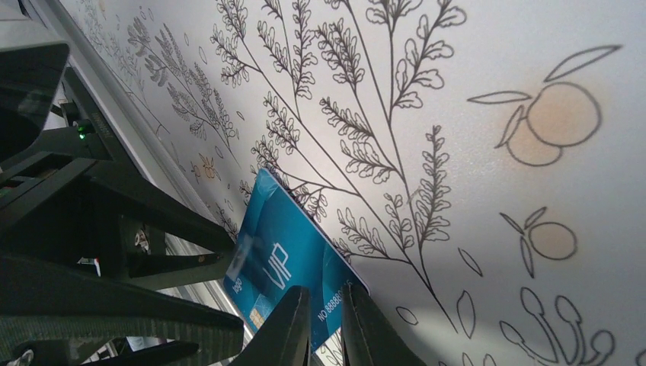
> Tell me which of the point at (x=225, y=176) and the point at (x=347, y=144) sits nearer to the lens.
point at (x=347, y=144)
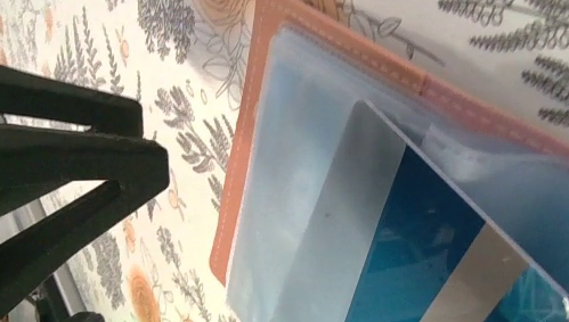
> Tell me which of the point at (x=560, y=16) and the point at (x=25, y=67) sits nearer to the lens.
point at (x=560, y=16)
